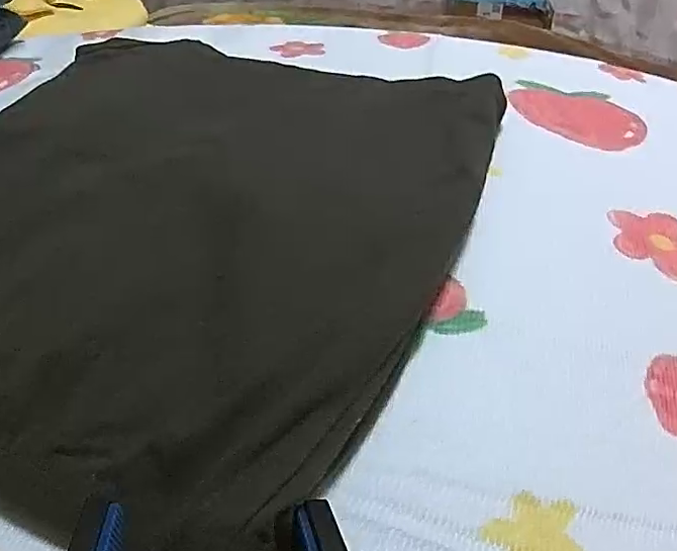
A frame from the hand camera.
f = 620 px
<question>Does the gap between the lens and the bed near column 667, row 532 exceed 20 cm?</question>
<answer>no</answer>
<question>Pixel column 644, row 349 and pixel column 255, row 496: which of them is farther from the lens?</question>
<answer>pixel column 644, row 349</answer>
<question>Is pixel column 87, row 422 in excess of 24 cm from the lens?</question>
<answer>no</answer>
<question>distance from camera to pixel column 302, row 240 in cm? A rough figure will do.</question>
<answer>20 cm</answer>
